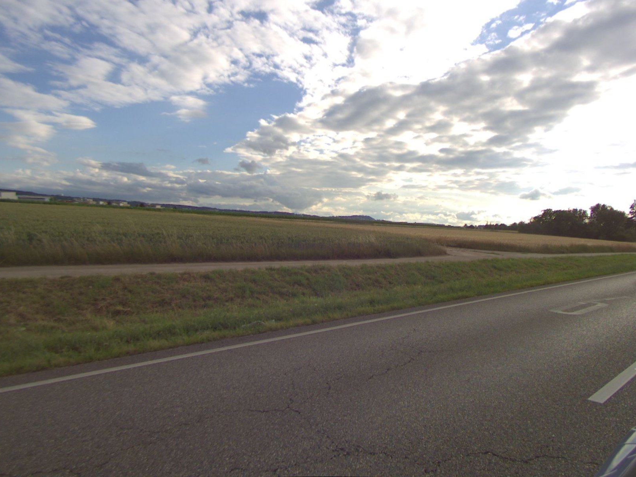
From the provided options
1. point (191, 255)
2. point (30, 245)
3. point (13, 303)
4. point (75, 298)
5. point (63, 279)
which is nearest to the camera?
point (13, 303)

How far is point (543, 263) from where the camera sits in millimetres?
21446

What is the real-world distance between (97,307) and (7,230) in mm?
7792

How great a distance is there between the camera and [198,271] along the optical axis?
1046 cm

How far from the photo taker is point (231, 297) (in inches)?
375

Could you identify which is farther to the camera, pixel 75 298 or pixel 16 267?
pixel 16 267

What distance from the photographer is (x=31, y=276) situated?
8617 millimetres

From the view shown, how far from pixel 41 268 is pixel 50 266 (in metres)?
0.64

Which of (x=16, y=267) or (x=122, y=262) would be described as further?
(x=122, y=262)

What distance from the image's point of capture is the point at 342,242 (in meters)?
18.9

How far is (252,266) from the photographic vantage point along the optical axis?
13.3m

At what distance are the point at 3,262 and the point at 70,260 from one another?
1512 millimetres

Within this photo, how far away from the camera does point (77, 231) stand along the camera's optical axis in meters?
14.1

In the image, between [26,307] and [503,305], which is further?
[503,305]

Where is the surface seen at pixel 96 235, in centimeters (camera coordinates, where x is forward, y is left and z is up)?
(1366, 756, 10)

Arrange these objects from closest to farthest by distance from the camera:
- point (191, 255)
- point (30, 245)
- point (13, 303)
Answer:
point (13, 303)
point (30, 245)
point (191, 255)

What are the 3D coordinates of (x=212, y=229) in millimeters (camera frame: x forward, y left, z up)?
(19974, 5292, 454)

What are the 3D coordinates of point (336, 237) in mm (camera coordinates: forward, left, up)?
(21468, -1004, 62)

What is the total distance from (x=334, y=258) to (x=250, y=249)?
154 inches

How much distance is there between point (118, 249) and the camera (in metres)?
12.7

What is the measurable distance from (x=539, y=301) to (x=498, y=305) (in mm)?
1290

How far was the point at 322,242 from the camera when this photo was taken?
18.6 metres

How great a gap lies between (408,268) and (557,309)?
23.4ft
